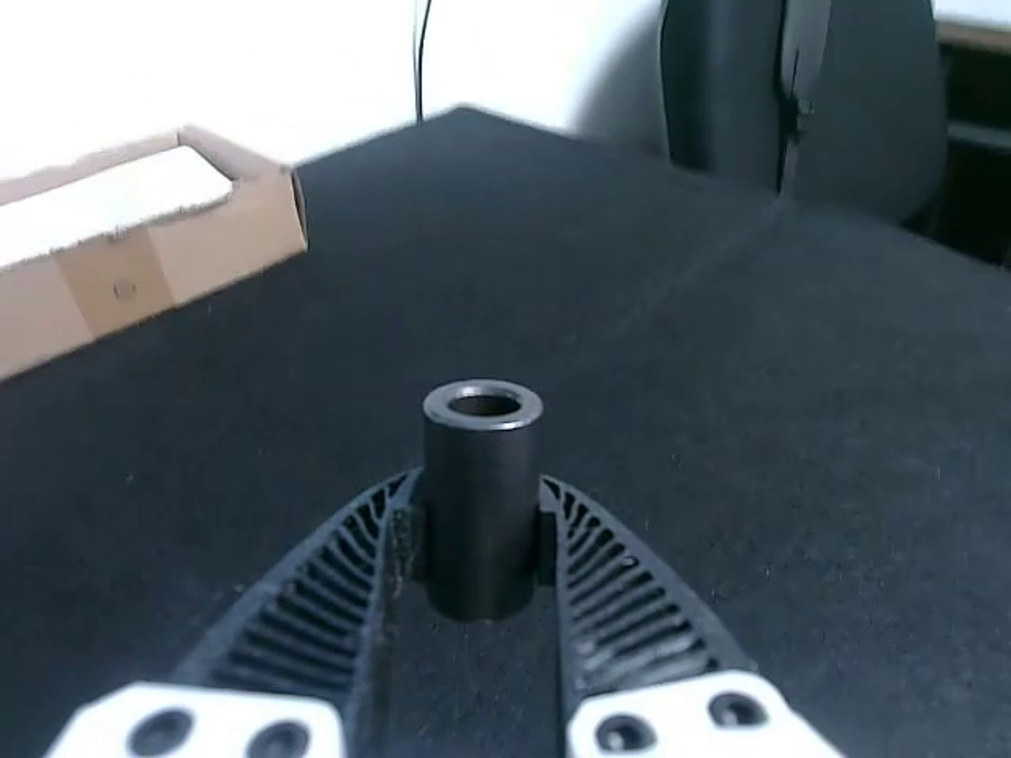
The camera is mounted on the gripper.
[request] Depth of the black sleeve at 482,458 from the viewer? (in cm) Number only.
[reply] 11.3
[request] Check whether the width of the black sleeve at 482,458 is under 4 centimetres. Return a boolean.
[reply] true
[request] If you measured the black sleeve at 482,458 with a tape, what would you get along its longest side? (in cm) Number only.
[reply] 4.2
